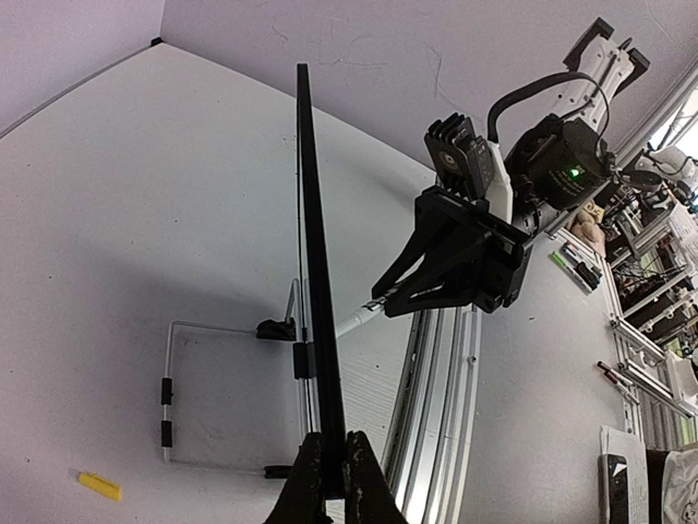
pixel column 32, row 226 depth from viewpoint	35.7cm
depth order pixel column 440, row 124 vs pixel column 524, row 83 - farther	pixel column 524, row 83
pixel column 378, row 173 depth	68.3cm
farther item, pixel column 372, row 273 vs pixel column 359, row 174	pixel column 359, row 174
